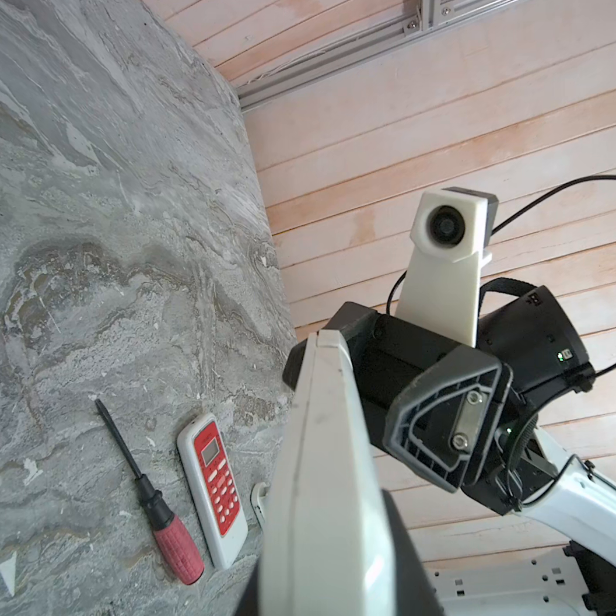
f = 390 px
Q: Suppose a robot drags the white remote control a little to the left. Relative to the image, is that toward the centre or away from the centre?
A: away from the centre
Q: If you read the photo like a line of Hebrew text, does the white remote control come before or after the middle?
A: after
